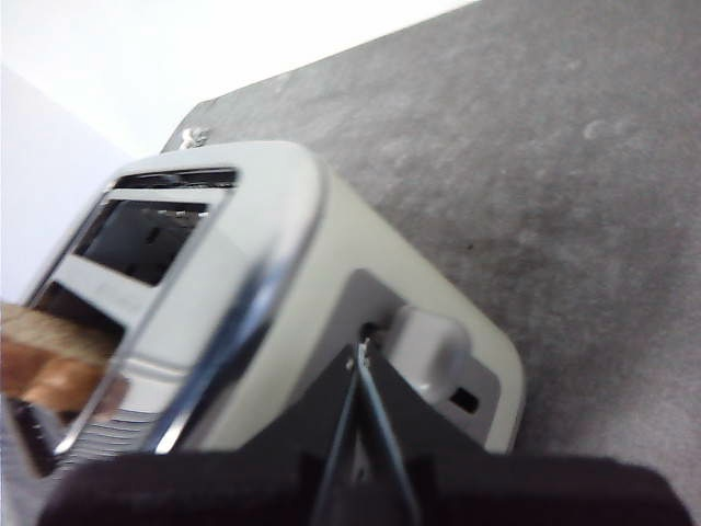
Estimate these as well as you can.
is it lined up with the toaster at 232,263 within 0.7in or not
no
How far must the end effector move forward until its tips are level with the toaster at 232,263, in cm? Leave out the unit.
4.4
